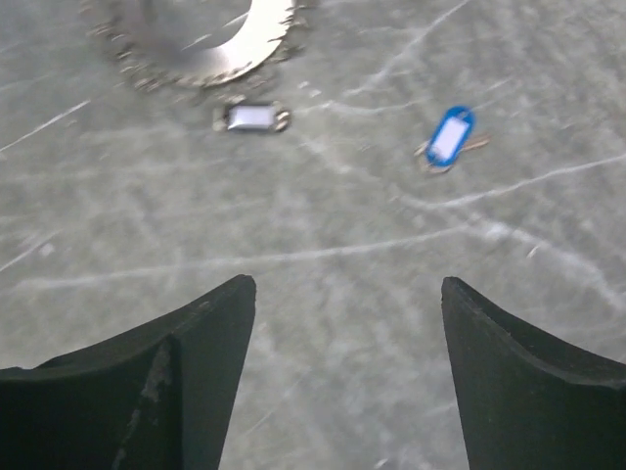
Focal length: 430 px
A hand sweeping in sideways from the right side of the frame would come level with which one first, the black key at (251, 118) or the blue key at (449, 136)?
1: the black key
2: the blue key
2
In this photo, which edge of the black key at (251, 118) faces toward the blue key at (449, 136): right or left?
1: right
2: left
1
